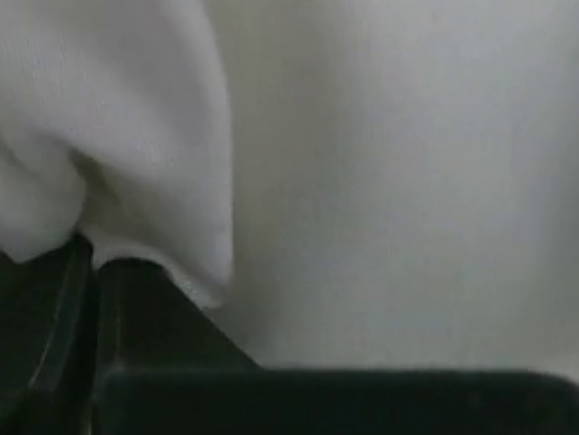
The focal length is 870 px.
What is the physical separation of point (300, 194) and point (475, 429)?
0.111 meters

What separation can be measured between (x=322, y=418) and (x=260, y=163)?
0.109 m

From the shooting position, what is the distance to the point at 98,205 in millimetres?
128

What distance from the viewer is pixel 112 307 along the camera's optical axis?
0.098 m

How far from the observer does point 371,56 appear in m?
0.137

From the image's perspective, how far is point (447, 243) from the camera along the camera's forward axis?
0.531 ft

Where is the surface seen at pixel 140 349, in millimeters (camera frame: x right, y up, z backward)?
(-15, -13, -85)

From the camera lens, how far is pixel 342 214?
150 mm

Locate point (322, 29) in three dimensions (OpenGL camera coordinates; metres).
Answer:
(0.005, 0.028, -0.132)

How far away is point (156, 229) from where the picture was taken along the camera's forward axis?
0.421 feet

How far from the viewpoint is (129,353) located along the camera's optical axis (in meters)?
0.084

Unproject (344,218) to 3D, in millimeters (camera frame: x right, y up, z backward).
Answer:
(9, 0, -150)

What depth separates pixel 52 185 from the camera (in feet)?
0.398

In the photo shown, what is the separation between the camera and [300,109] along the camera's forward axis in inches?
5.44
